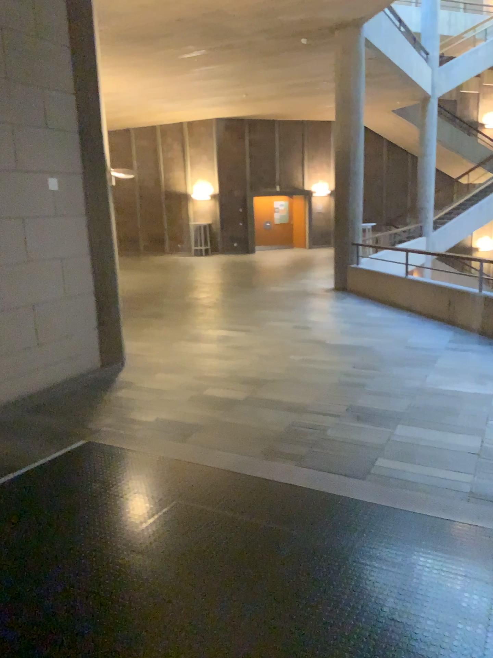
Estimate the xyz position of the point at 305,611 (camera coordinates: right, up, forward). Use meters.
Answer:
(0.24, -1.16, 2.21)

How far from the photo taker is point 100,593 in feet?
7.63

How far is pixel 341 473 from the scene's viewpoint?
3465 mm

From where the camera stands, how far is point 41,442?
4.07 metres

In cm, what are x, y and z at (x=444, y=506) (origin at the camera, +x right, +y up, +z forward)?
(110, -102, 305)

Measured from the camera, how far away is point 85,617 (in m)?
2.18

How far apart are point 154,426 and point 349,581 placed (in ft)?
7.33

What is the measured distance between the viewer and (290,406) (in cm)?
466

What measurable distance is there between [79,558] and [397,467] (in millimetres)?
1993

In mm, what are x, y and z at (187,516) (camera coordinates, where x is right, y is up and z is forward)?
(-310, -1040, 2941)

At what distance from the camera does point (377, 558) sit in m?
2.56

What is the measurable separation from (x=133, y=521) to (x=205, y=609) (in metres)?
0.79

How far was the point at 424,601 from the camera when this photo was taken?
7.43 feet

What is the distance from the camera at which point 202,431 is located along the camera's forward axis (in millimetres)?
4160

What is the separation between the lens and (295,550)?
263 centimetres
